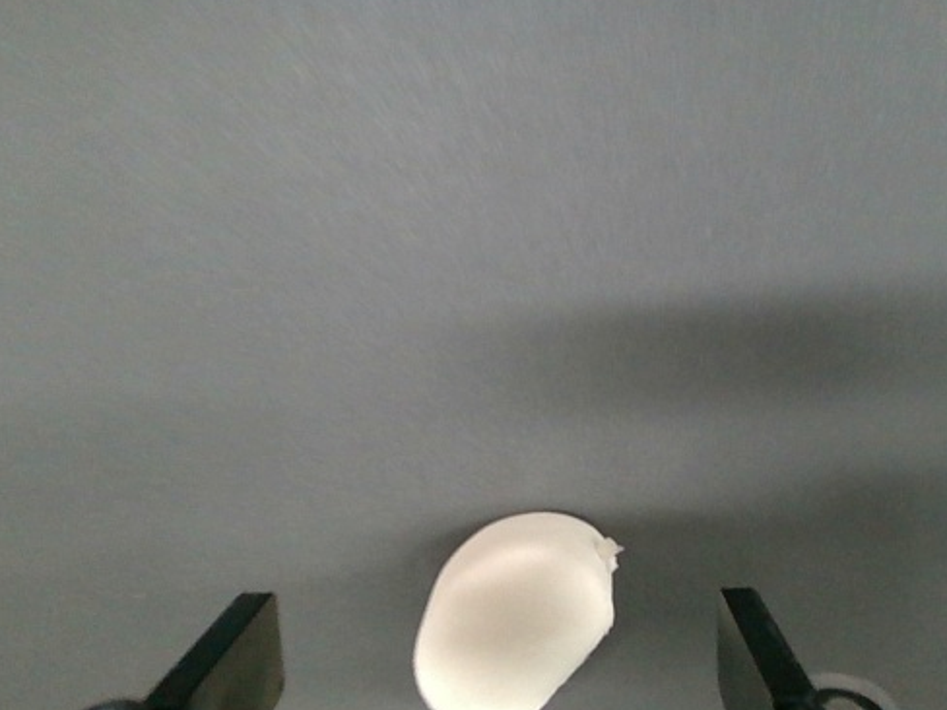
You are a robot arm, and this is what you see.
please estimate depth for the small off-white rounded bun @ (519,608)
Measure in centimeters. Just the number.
20.6
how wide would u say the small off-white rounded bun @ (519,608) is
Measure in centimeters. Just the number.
6.8
